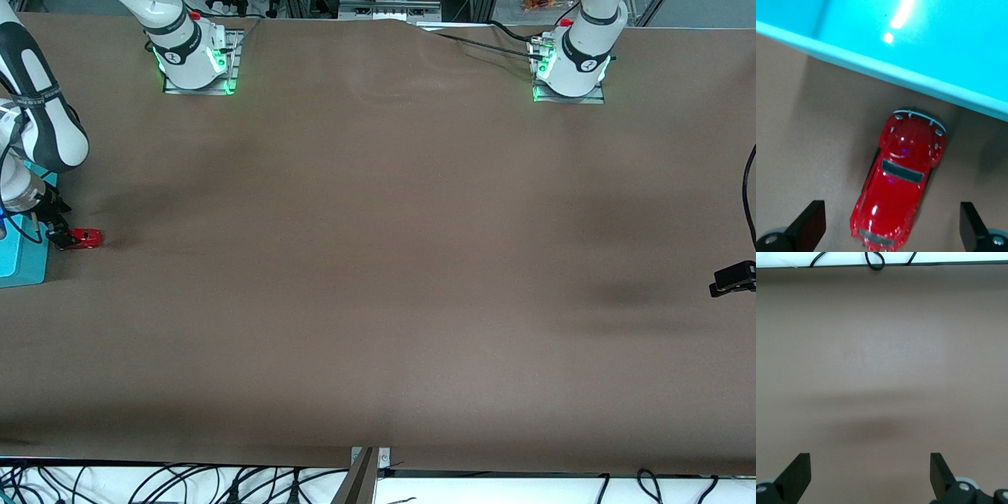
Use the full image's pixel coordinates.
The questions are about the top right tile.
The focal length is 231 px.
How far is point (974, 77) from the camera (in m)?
0.185
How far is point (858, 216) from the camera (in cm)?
16.6
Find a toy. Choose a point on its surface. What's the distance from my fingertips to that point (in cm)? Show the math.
Where the fingertips would meet: pixel (894, 206), depth ≈ 16.4 cm
Toy: pixel (899, 196), depth ≈ 15.8 cm
Forward = object depth - fingertip depth = 15.8 - 16.4 = -0.6 cm
Right of the fingertips ≈ 0.4 cm
Down from the fingertips ≈ -0.9 cm
Distance = √(forward² + right² + down²) = √((-0.6)² + 0.4² + (-0.9)²) = 1.2 cm
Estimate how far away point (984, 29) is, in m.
0.184
